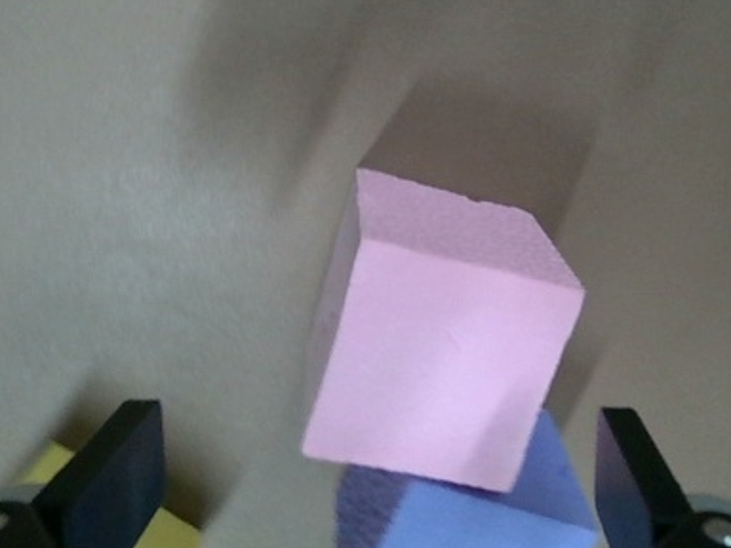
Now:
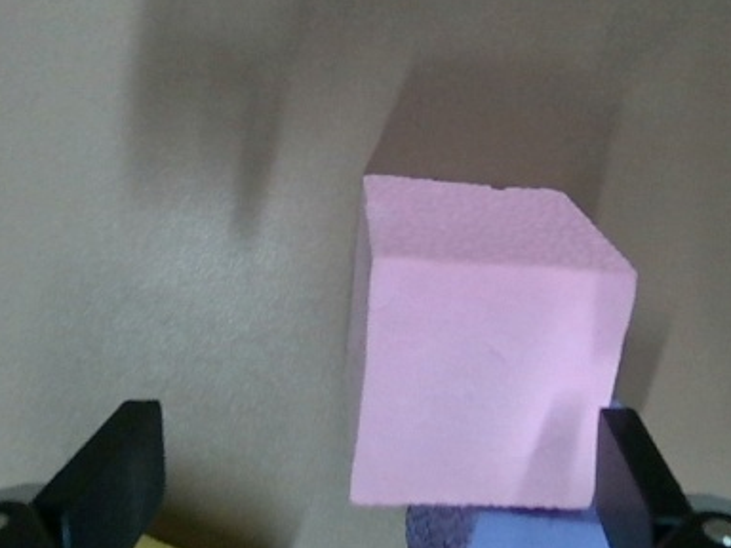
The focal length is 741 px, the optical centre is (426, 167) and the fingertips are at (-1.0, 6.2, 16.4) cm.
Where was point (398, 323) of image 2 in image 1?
[373, 300]
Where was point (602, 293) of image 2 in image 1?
[553, 304]
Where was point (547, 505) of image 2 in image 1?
[474, 484]
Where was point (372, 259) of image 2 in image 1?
[359, 240]
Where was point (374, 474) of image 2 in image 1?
[326, 433]
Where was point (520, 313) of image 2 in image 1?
[480, 309]
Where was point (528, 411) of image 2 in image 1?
[473, 397]
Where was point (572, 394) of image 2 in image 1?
[515, 388]
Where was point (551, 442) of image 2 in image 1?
[489, 428]
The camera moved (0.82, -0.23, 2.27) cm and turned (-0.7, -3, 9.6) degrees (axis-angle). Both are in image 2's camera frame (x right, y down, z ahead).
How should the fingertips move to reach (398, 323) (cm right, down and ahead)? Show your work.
Same point in image 1: (373, 300)
Lens distortion: small
Without the rotation = (373, 300) rotated by (0.7, 3, -9.6) degrees = (434, 294)
Parallax in x = 434 - 398 = 36 px
Pixels from centre = 434 - 426 = 8 px
Depth = (focal length * move right - pixels from centre * move ahead) / parallax = (741 * 0.82 - 8 * 2.27) / 36 = (607.62 - 18.16) / 36 = 589.46 / 36 = 16.4 cm
Right of the camera = (x - centre x) * depth / focal length = (398 - 426) * 16.4 / 741 = -0.6 cm
Down from the camera = (y - centre y) * depth / focal length = (323 - 167) * 16.4 / 741 = 3.5 cm
Offset = (right, down, depth) - fingertips = (-0.6, 3.5, 16.4) - (-1.0, 6.2, 16.4) = (0.4, -2.7, 0.0) cm
Between the fingers? no
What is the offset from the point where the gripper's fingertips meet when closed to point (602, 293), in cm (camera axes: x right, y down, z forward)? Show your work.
Same point in image 1: (553, 304)
Lens distortion: small
Without the rotation = (553, 304) rotated by (0.7, 3, -9.6) degrees = (613, 270)
Parallax in y = 270 - 293 = -23 px
Pixels from centre = 270 - 167 = 103 px
Depth = (focal length * move down - pixels from centre * move ahead) / parallax = (741 * (-0.23) - 103 * 2.27) / (-23) = (-170.43 - 233.81) / (-23) = -404.24 / (-23) = 17.6 cm
Right of the camera = (x - centre x) * depth / focal length = (602 - 426) * 17.6 / 741 = 4.2 cm
Down from the camera = (y - centre y) * depth / focal length = (293 - 167) * 17.6 / 741 = 3.0 cm
Offset = (right, down, depth) - fingertips = (4.2, 3.0, 17.6) - (-1.0, 6.2, 16.4) = (5.2, -3.2, 1.2) cm
Between the fingers? no
